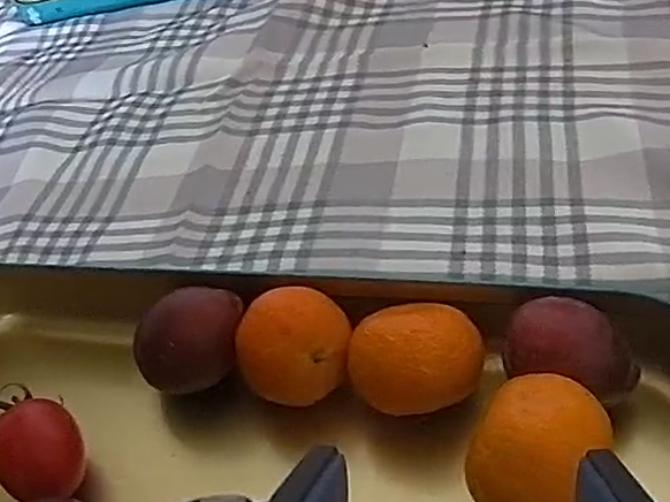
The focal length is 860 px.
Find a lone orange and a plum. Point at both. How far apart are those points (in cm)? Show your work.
Lone orange: at (539, 447), depth ≈ 22.4 cm
Plum: at (568, 349), depth ≈ 25.4 cm
Difference in the image plane ≈ 2.6 cm
Depth difference = 25.4 - 22.4 = 3.0 cm
Straight-line distance = √(difference in the image plane² + depth difference²) = √(2.6² + 3.0²) = 4.0 cm
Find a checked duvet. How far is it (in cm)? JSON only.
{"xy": [562, 124], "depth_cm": 35.4}
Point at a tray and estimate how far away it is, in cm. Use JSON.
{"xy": [170, 458], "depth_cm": 27.4}
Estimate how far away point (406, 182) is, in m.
0.337
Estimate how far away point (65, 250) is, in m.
0.332
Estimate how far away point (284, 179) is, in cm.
35.1
